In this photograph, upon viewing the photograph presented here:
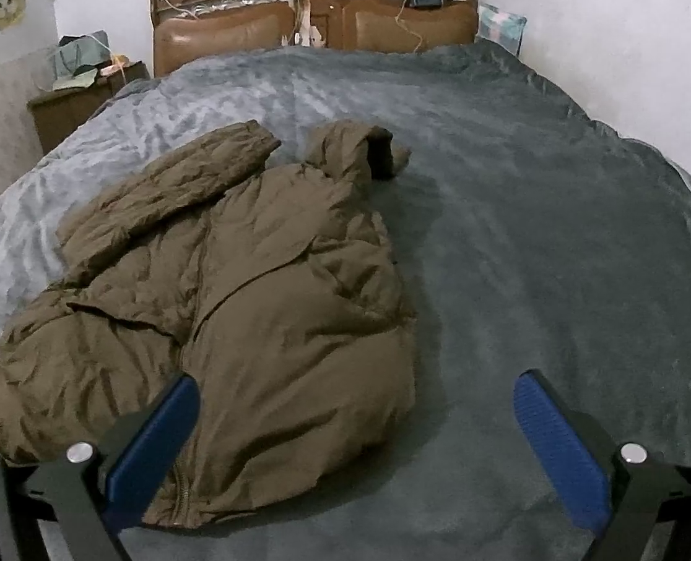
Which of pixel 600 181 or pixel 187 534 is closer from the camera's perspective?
pixel 187 534

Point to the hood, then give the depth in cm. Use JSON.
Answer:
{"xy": [355, 146], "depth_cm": 51.0}

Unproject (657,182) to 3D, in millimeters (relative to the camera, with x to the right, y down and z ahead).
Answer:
(705, -214, 627)

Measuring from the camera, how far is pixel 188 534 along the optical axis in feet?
0.732

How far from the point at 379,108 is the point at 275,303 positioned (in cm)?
86.8

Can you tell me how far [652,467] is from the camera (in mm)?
53

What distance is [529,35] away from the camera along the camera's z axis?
122.7 cm

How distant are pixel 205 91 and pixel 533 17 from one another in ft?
4.518

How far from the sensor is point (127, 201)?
449mm

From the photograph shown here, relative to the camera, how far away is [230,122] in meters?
0.983

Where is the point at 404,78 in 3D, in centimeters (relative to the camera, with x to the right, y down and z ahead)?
(22.1, -76.5, 129.1)

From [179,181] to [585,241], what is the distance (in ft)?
2.035

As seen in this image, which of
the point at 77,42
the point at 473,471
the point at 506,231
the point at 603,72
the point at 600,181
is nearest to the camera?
the point at 473,471

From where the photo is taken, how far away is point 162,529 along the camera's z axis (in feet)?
0.732

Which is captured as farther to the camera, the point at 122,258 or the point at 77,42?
the point at 77,42

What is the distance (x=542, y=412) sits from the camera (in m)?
0.089

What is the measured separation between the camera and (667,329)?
0.363 metres

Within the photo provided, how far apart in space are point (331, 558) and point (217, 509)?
90mm
